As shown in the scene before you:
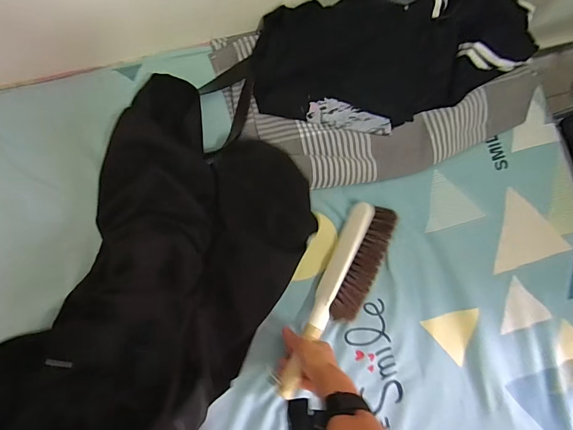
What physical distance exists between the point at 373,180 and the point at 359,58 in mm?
208

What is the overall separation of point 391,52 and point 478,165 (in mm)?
271

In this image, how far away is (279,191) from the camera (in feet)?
1.765

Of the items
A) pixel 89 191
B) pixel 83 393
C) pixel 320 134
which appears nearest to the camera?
pixel 83 393

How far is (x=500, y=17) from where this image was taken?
69.0cm

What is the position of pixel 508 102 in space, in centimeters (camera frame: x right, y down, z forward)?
(39.4, -20.2, 73.1)

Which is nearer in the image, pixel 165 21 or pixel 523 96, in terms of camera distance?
pixel 165 21

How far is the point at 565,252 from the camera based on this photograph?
2.514 ft

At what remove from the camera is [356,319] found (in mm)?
657

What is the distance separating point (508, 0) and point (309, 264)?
0.559m

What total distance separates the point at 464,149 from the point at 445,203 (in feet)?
0.363

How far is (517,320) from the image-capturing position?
727 mm

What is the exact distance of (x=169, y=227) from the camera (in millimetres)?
515

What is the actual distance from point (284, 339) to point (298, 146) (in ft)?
1.070

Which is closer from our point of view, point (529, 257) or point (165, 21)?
point (165, 21)

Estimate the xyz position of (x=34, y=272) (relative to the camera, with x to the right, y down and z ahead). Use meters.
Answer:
(-0.406, 0.093, 0.553)

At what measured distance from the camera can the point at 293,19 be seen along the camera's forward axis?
628 mm

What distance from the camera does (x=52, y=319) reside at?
543 millimetres

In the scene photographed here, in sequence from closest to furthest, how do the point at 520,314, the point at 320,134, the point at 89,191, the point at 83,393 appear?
the point at 83,393 < the point at 89,191 < the point at 320,134 < the point at 520,314

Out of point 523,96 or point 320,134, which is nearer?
point 320,134

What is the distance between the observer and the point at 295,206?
0.550m

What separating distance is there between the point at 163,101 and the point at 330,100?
10.96 inches

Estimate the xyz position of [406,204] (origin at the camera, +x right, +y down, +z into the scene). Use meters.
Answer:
(0.210, -0.017, 0.700)
